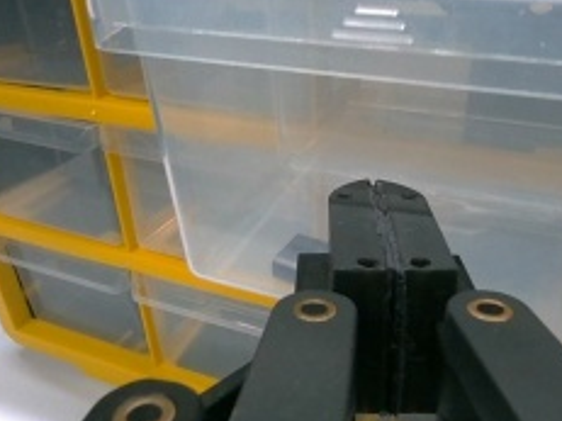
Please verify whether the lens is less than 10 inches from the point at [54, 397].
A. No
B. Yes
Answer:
A. No
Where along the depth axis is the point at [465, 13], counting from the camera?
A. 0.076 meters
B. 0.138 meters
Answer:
A. 0.076 meters
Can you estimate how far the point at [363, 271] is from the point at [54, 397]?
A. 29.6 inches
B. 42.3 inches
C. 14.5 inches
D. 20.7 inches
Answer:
C. 14.5 inches
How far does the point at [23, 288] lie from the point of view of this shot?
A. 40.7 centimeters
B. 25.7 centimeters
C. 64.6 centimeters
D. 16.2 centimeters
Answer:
A. 40.7 centimeters
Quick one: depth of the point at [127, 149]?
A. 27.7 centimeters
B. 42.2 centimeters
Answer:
A. 27.7 centimeters
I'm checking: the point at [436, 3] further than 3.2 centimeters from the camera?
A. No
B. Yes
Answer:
B. Yes
